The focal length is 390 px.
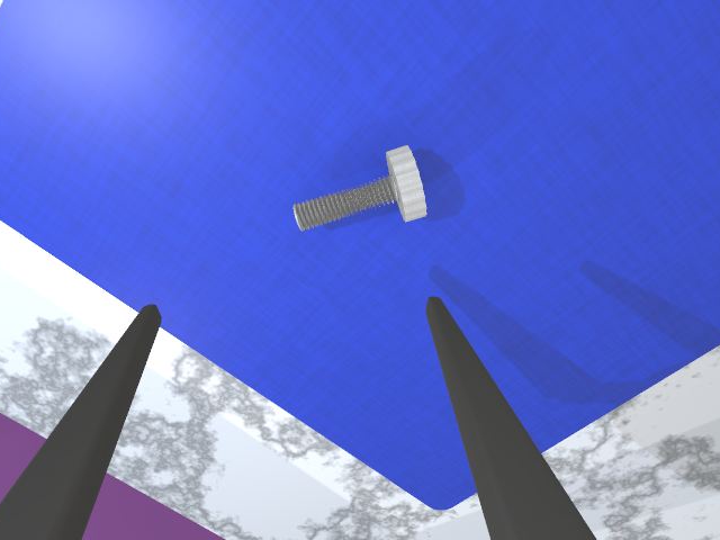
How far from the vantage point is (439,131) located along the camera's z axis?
0.272m

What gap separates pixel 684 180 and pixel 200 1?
0.349 m

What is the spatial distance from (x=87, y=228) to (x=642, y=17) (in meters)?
0.402

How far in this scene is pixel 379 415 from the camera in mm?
379

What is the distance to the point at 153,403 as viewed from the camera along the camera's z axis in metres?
0.359

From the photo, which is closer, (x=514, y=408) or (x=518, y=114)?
(x=518, y=114)

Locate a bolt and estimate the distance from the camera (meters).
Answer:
[371, 195], 0.258 meters

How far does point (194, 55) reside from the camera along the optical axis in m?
0.241

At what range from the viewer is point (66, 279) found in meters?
0.300

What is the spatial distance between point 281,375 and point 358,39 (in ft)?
0.898

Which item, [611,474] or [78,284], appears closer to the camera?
[78,284]

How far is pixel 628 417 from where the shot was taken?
0.398 m

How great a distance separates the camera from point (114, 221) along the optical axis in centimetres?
28.1

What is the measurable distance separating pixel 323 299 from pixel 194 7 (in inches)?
8.63

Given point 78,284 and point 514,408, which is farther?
point 514,408

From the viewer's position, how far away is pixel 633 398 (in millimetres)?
388

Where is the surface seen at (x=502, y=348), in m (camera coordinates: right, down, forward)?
(0.123, 0.069, 0.353)

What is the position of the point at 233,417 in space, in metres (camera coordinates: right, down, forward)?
(-0.126, 0.146, 0.372)
